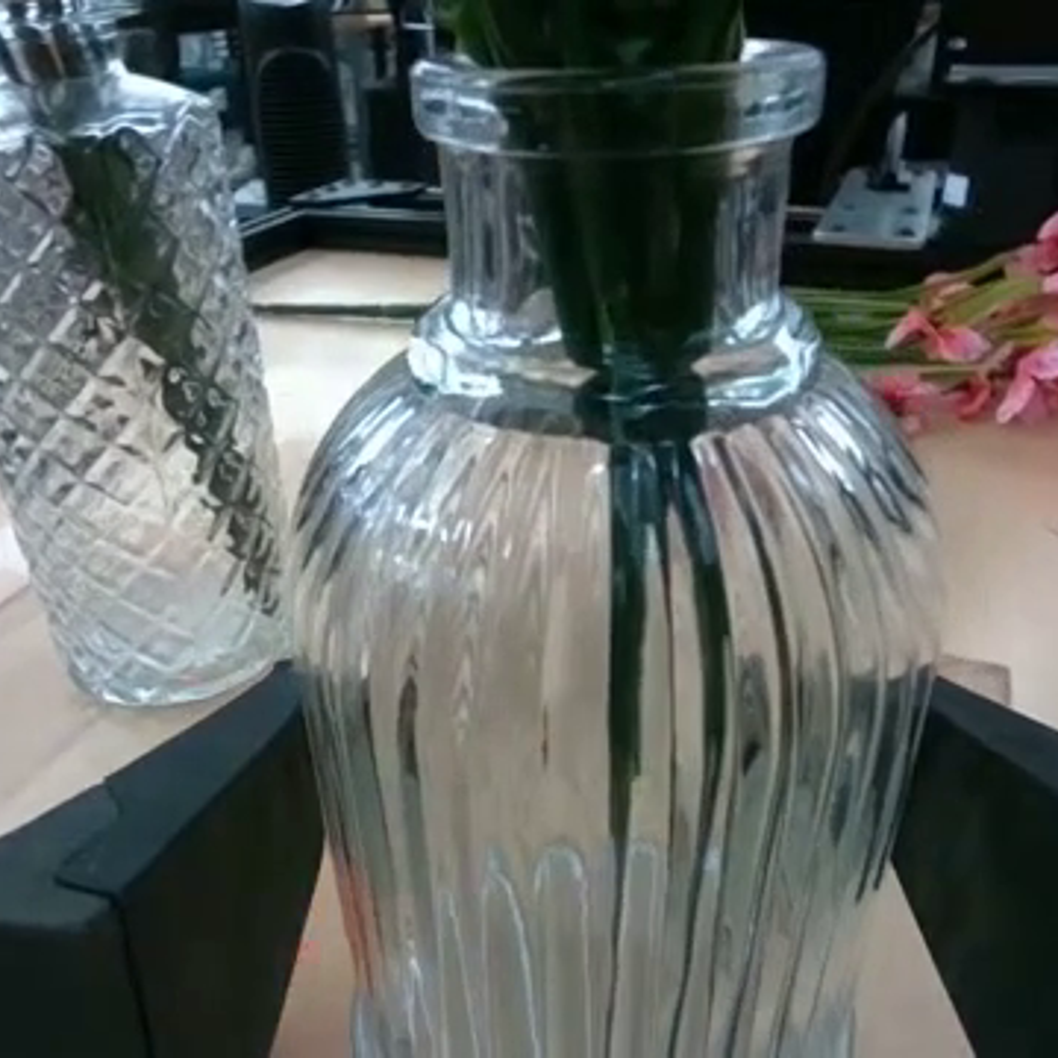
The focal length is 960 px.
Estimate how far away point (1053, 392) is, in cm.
31.5
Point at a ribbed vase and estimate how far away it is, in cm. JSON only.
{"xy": [615, 677], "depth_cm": 7.4}
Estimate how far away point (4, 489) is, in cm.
18.7
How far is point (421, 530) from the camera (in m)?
0.076
